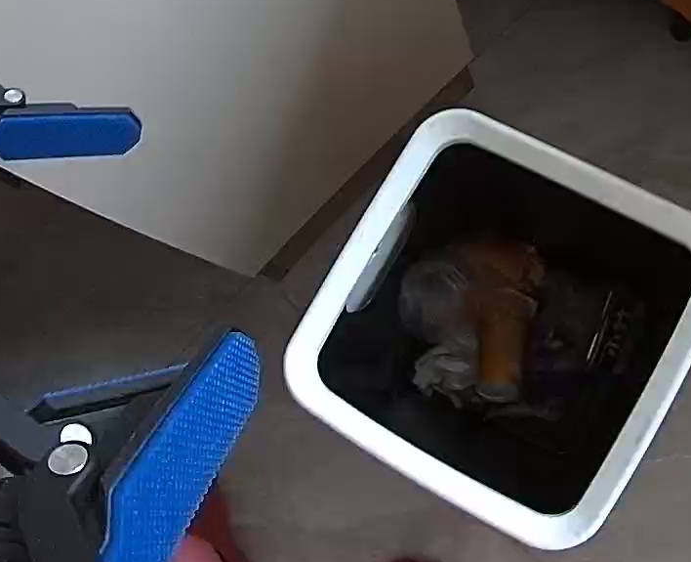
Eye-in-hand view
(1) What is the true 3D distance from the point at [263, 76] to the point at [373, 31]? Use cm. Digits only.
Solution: 10.4
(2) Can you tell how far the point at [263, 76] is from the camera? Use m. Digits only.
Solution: 0.416
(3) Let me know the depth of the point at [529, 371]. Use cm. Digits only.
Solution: 52.1
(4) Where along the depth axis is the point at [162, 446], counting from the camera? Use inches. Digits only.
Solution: 3.5
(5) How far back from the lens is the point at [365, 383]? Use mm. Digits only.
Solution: 442
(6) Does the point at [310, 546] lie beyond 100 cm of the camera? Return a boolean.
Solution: false
